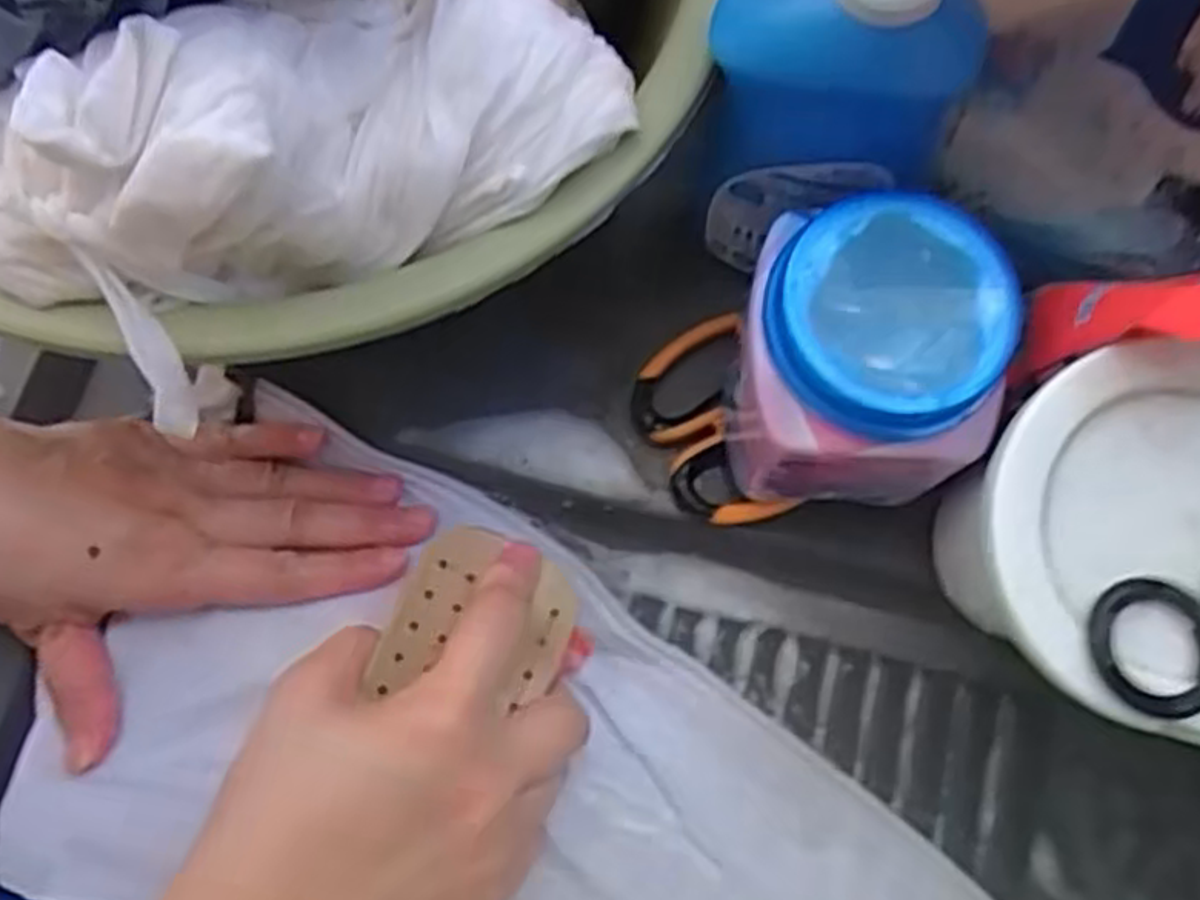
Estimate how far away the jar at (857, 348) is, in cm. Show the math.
Edges: (880, 193), (880, 506)
Physical span ≈ 11.2 cm
Span in the image = 506 - 193 = 313 px
Focal length ≈ 1010 px
Distance from the camera = focal length × physical span / span in the image = 1010 × 11.2 / 313 = 36.1 cm
